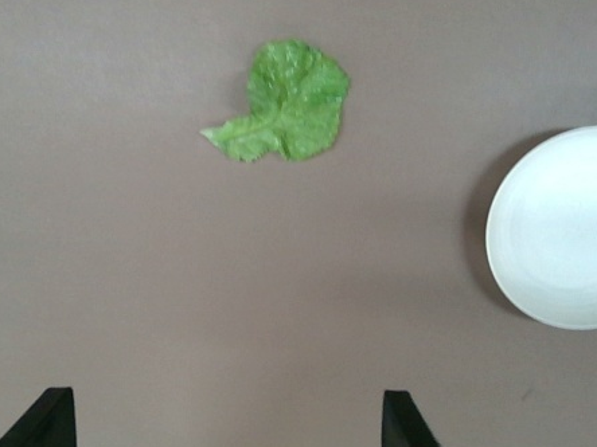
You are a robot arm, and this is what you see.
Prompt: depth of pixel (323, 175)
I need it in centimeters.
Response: About 60.6 centimeters

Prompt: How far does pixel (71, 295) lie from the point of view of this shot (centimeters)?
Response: About 62.8 centimeters

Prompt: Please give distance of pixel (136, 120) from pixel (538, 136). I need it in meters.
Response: About 0.456 meters

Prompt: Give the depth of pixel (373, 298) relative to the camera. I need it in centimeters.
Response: About 63.4 centimeters

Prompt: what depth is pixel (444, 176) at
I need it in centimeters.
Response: About 60.8 centimeters

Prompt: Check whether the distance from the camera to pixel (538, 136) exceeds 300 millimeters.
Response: Yes

